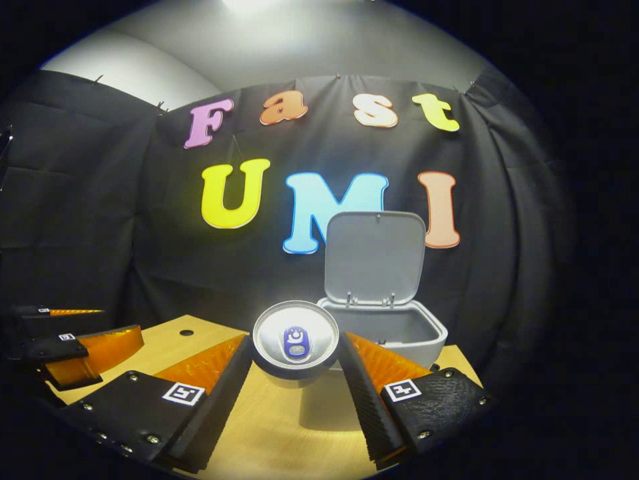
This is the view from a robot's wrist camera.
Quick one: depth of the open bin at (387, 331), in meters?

0.396m

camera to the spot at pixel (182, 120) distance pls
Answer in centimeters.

73.8cm

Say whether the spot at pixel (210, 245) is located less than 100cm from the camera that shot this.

yes

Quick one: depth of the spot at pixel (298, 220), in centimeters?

69.1cm

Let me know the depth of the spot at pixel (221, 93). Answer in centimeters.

74.8cm

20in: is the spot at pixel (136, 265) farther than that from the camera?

yes

